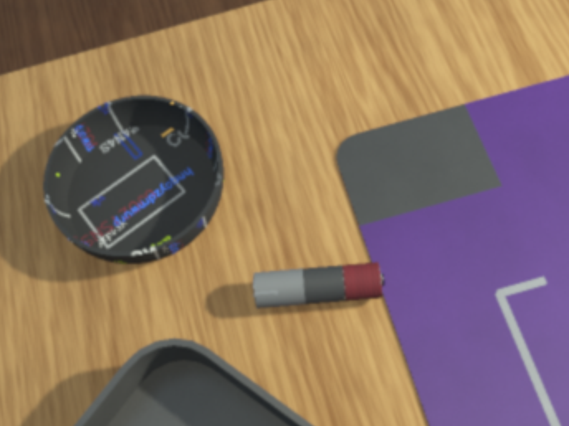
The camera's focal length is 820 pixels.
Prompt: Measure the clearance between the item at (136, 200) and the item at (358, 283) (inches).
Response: 1 inch.

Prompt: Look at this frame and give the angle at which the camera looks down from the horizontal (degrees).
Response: 65°.

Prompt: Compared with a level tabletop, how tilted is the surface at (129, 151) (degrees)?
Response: 0°.

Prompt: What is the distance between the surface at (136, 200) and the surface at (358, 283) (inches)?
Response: 4 inches.

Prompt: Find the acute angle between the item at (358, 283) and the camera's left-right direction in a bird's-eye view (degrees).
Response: 4°.

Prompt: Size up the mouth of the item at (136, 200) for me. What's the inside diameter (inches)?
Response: 3 inches.

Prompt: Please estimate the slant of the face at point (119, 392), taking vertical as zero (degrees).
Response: 2°.

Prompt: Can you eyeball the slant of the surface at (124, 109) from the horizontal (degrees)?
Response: 83°.

